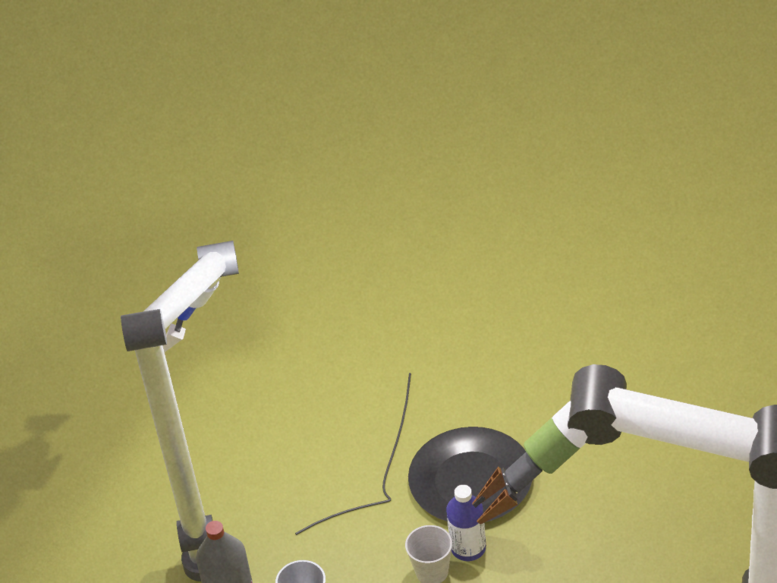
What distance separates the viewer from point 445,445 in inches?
166.10

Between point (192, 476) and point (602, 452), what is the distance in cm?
83.3

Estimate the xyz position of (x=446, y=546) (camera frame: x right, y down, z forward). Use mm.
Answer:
(107, 469, 3995)

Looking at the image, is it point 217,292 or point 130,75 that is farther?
point 130,75

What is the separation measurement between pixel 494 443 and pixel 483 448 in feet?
0.074

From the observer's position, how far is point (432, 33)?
5112 millimetres

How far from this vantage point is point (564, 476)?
4.155 meters

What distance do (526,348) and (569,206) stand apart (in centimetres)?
42.0

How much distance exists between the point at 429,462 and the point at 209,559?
0.594 m

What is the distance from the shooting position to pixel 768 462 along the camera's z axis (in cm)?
342.5

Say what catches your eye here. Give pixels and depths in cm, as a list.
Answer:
- cup (429, 553): 403.2 cm

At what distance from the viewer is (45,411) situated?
4.388 meters

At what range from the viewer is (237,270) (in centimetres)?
384.0

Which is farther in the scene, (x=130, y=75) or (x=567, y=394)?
(x=130, y=75)

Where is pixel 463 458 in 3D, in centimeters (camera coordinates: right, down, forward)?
(14.6, 32.3, 420.3)

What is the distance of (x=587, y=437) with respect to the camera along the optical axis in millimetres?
3638

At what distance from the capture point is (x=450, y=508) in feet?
13.008

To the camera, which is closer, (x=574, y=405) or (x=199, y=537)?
(x=574, y=405)
